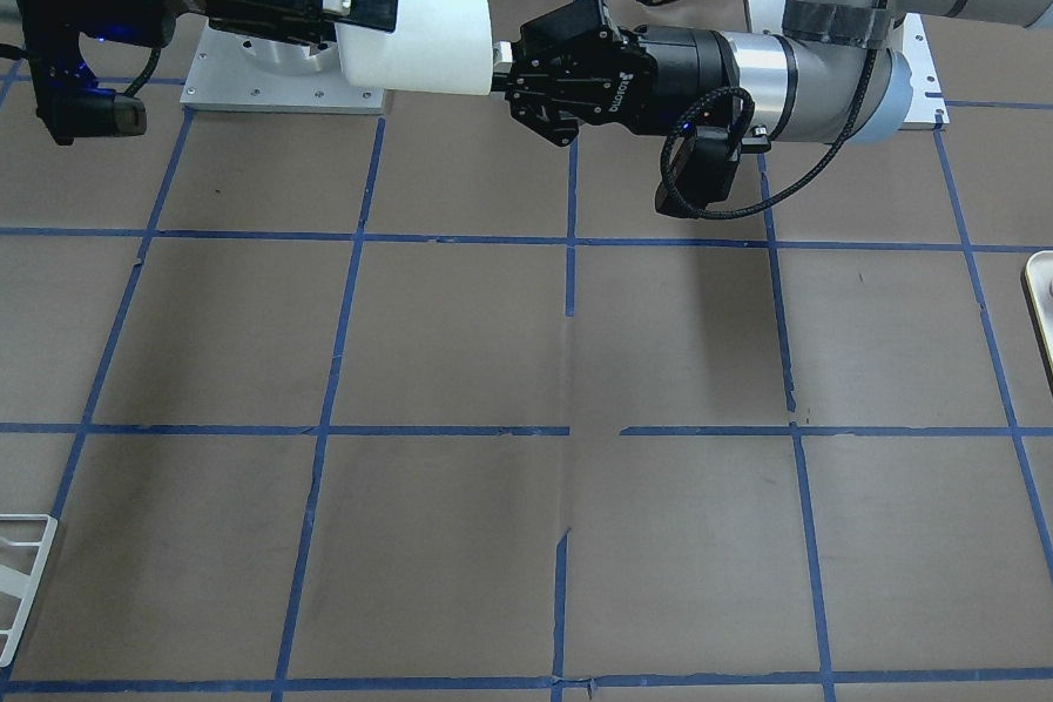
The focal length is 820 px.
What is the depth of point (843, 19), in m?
0.567
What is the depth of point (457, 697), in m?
0.720
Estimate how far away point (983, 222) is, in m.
1.013
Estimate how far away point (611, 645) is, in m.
0.748
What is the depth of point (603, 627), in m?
0.759
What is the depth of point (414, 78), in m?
0.485
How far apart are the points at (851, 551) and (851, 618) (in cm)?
6.4
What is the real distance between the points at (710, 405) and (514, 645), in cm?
30.7
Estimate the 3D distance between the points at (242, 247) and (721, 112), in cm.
63.6
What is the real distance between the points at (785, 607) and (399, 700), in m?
0.358
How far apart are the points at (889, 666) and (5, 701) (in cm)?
77.7
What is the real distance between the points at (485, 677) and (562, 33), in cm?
55.8
